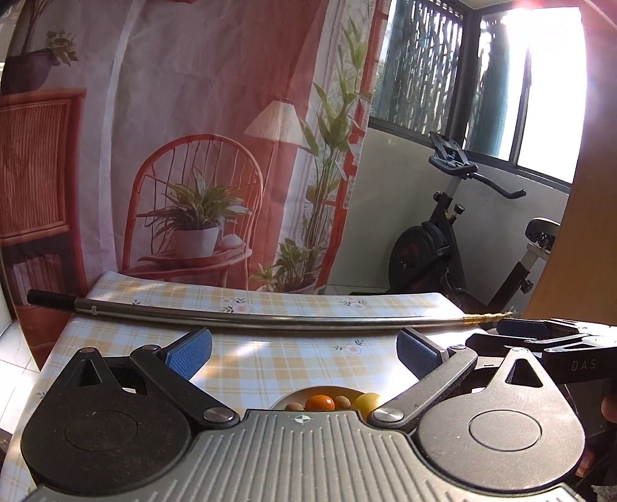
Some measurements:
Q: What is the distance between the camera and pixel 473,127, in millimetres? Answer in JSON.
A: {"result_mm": 1535}
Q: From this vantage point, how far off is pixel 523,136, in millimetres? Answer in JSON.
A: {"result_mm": 1158}
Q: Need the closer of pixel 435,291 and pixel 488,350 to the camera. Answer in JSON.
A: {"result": "pixel 488,350"}
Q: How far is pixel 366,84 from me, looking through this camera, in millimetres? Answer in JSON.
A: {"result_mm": 980}
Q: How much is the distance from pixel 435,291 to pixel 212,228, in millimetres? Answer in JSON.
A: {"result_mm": 1069}
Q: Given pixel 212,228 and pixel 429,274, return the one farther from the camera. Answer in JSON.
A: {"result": "pixel 429,274"}
